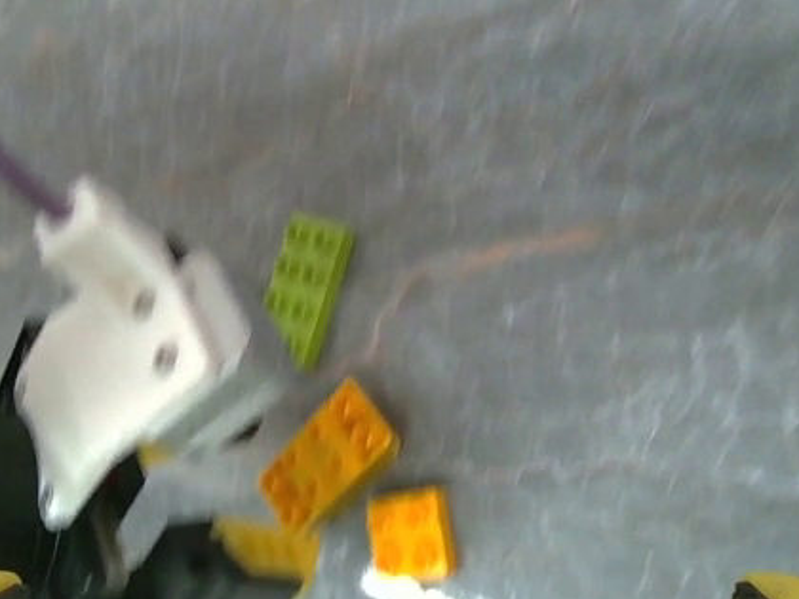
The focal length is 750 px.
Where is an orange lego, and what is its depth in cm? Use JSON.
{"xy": [409, 523], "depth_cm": 28.5}
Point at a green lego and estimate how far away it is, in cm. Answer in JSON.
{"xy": [309, 274], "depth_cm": 32.8}
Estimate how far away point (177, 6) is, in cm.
42.0
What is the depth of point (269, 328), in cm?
20.4
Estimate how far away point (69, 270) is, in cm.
19.4
